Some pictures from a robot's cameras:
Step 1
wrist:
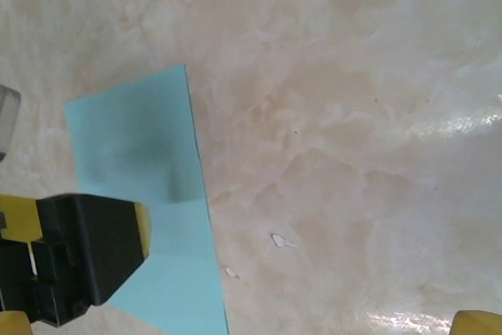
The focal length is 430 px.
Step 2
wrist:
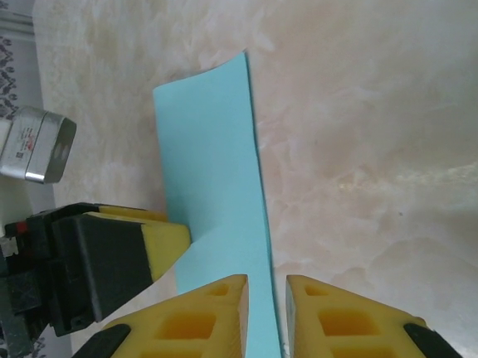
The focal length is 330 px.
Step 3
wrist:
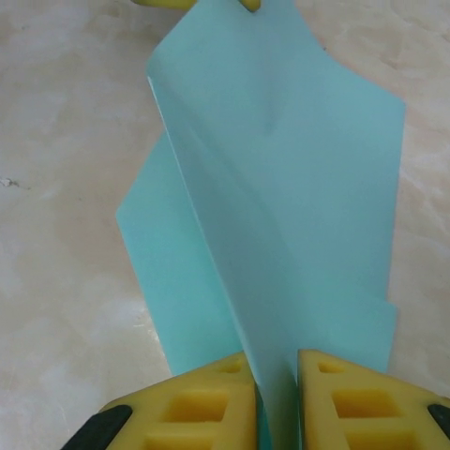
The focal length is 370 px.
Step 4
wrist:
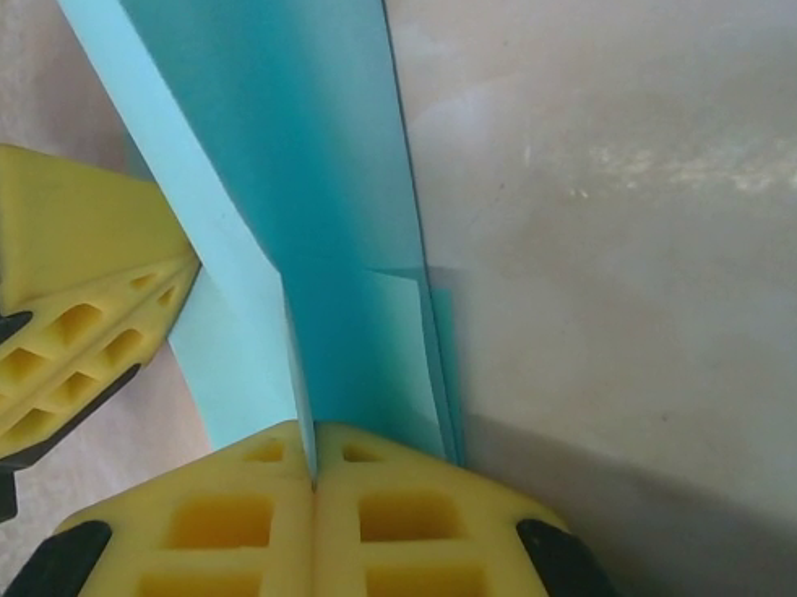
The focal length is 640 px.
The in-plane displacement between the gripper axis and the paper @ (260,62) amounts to 0.008 meters to the left and 0.052 meters up.
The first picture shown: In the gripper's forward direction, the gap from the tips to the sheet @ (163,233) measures 0.191 meters.
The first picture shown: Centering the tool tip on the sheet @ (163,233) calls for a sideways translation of 0.055 meters to the left.
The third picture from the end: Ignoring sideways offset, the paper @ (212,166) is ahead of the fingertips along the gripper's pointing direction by 0.120 meters.
